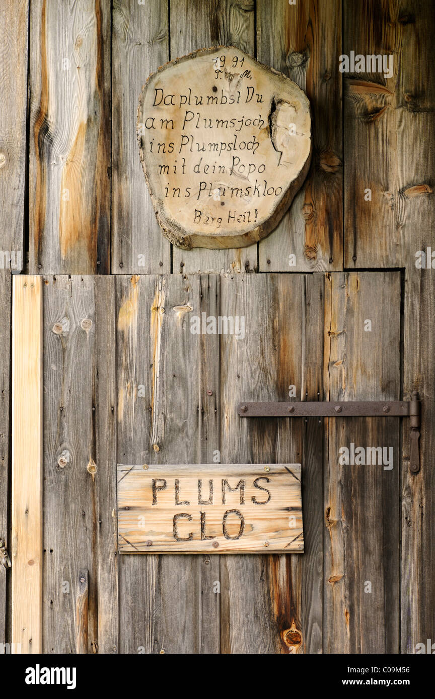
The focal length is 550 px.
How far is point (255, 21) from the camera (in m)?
1.078
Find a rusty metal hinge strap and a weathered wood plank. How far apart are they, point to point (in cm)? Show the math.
Rusty metal hinge strap: at (348, 412), depth ≈ 106.4 cm
Weathered wood plank: at (360, 484), depth ≈ 107.2 cm
Offset in the image plane ≈ 14.4 cm
Depth offset = 107.2 - 106.4 = 0.8 cm
Distance = sqrt(offset in the image plane^2 + depth offset^2) = sqrt(14.4^2 + 0.8^2) = 14.4 cm
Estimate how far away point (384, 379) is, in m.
1.078
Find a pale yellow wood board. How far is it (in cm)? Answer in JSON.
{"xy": [28, 462], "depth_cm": 108.4}
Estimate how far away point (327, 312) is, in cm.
107.7
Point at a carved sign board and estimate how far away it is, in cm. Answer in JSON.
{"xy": [222, 147], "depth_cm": 105.7}
